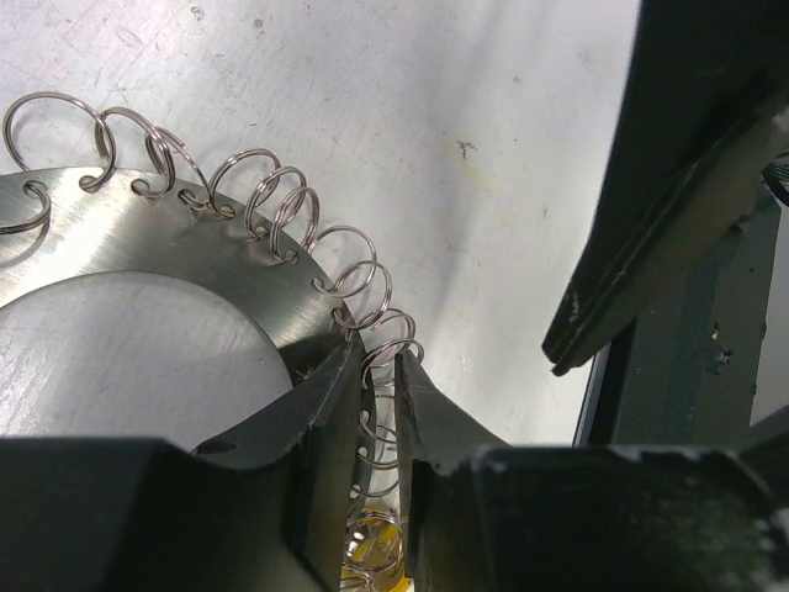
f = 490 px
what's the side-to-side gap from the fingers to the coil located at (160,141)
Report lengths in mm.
57 mm to the left.

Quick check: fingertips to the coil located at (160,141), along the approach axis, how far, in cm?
Around 3.2 cm.

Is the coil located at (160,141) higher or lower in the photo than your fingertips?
Higher.

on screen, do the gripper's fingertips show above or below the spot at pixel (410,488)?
Above.

